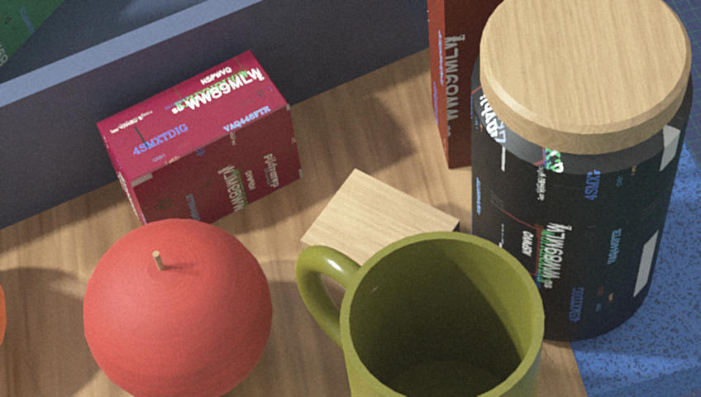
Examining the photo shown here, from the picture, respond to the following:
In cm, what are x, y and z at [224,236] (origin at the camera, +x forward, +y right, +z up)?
(49.8, -4.8, -1.5)

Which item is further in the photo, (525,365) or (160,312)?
(160,312)

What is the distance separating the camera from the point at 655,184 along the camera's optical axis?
44.0 cm

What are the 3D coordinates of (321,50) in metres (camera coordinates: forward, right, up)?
(0.582, -0.013, 0.066)

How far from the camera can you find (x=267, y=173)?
563mm

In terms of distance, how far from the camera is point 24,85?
0.524 metres

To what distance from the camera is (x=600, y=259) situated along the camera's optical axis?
46.6 cm

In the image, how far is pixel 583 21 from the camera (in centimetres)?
43.0

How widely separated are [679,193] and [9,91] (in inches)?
11.21

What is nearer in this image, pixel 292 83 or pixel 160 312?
pixel 160 312

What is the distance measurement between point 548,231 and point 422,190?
12.4 centimetres

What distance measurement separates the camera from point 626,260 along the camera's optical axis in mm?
474

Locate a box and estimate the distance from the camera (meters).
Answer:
[204,145], 0.526 meters

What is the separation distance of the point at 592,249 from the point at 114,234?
21.9cm

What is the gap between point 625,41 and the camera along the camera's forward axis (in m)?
0.424

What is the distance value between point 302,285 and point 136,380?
0.071 m

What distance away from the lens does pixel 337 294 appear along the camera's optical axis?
0.535 m

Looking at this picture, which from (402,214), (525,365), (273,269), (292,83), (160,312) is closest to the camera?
(525,365)
